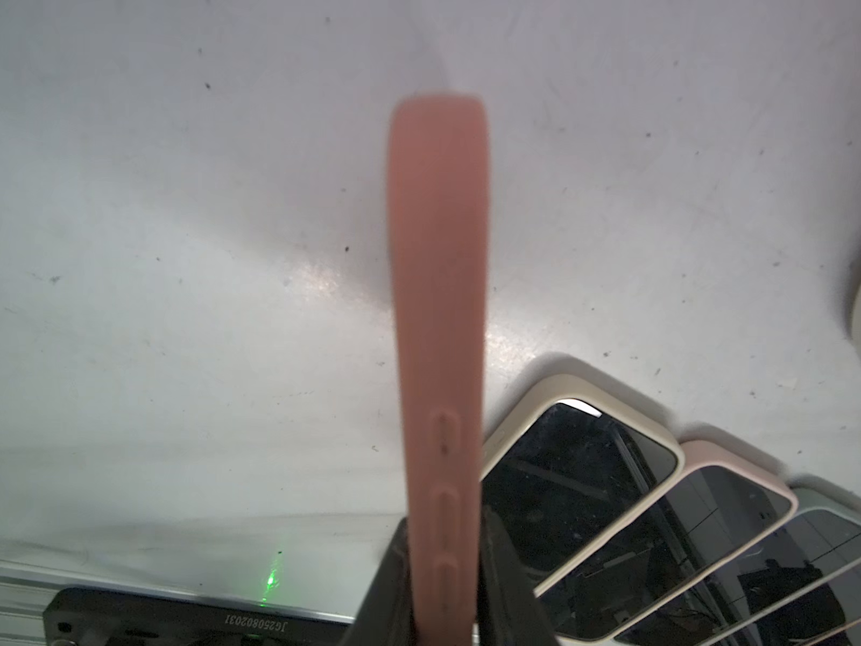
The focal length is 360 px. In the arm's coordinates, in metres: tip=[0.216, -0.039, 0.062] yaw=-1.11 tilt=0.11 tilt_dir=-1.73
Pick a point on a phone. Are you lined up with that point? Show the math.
Phone: at (828, 536)
Where the gripper would land: (423, 393)
Gap right in the image ≈ 0.211 m
Gap up in the image ≈ -0.098 m
Image right, in the arm's axes = (cos(yaw), sin(yaw)) = (cos(-1.11), sin(-1.11)) = (0.445, -0.896)
Image up, in the arm's axes = (-sin(yaw), cos(yaw)) = (0.896, 0.445)
Move = gap right * image right + gap up * image up = 0.211 * (0.445, -0.896) + (-0.098) * (0.896, 0.445) = (0.006, -0.233) m
New position = tip + move = (0.216, -0.039) + (0.006, -0.233) = (0.222, -0.272) m
Length of the move = sqrt(0.006^2 + (-0.233)^2) = 0.233 m
Lined up (within 0.02 m)? 0.233 >= 0.02, so no
